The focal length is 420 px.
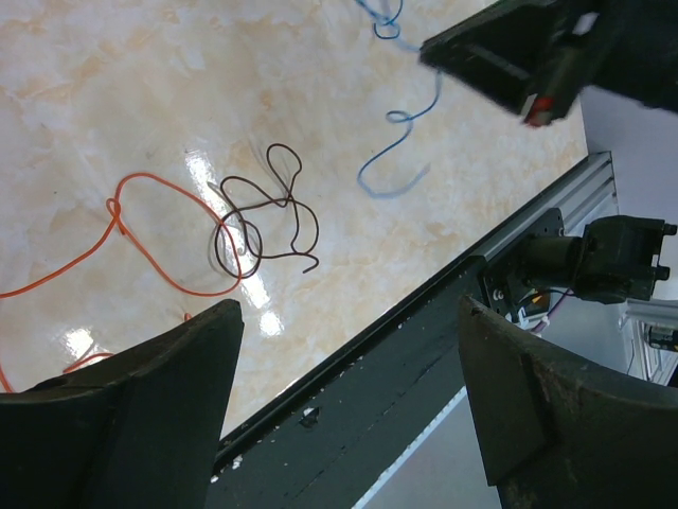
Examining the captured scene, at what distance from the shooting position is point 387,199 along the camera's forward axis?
38.3 cm

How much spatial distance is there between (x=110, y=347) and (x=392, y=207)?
0.832 feet

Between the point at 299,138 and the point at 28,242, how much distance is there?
18.9 cm

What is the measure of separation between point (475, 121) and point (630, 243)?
202mm

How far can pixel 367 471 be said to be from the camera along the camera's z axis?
0.37 meters

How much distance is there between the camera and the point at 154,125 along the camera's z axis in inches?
10.13

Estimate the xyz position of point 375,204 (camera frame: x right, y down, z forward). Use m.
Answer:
(0.028, -0.046, 0.374)

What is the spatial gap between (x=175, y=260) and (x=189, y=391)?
7.31 inches

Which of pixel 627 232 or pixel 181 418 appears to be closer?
pixel 181 418

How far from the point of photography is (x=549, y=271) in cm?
48.4

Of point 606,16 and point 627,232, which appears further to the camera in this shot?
point 627,232

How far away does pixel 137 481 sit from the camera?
0.08 meters

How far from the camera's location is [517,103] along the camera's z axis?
255 mm

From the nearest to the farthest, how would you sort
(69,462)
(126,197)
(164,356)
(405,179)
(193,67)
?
(69,462) < (164,356) < (126,197) < (193,67) < (405,179)

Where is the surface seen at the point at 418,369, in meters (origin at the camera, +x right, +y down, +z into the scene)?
(0.075, 0.115, 0.415)

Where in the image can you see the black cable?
(260, 197)

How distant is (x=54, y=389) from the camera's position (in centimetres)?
6.9

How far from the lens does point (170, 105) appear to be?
0.26m
